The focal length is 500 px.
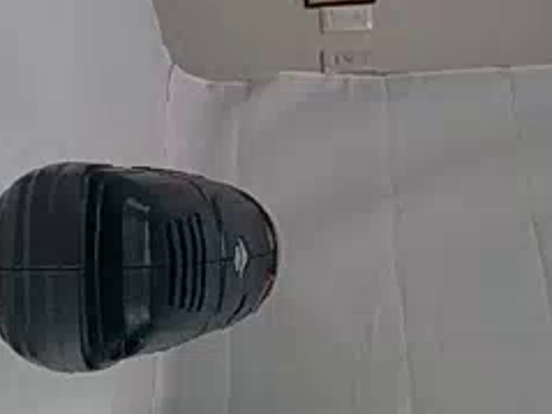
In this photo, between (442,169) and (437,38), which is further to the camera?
(437,38)

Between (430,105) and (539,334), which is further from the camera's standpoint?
(430,105)

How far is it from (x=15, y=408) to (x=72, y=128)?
257mm

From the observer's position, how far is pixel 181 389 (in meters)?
0.78

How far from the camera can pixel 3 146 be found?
322mm

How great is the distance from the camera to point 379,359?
816 mm

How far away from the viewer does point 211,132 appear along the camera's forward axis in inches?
38.08

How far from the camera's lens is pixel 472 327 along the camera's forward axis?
0.84 metres

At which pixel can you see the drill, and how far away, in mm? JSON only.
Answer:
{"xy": [132, 267], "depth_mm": 90}

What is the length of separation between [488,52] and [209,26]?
64.9 cm

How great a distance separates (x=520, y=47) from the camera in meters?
1.25

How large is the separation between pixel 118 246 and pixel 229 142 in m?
0.88

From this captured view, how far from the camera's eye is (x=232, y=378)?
79.1 cm

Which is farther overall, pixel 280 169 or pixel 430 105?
pixel 430 105

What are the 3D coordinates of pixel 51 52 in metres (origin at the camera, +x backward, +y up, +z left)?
(-0.414, 0.135, 0.194)

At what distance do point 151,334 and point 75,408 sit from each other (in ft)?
1.32

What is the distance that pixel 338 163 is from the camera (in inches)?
37.44

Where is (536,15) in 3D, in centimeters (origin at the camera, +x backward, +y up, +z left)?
(-128.5, 44.0, -59.1)
